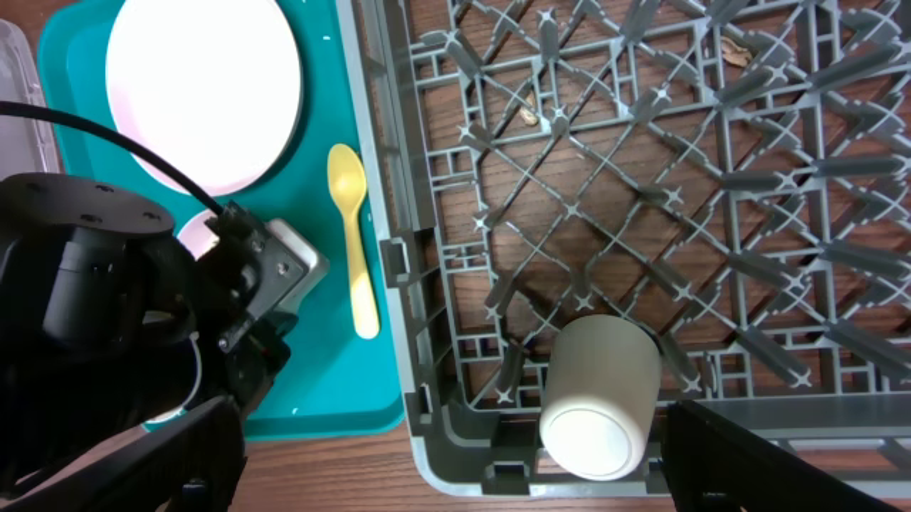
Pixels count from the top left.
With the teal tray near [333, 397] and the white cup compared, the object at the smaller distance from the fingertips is the white cup.
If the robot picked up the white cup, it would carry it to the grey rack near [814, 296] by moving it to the right in the frame.
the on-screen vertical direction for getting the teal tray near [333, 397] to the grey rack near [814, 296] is up
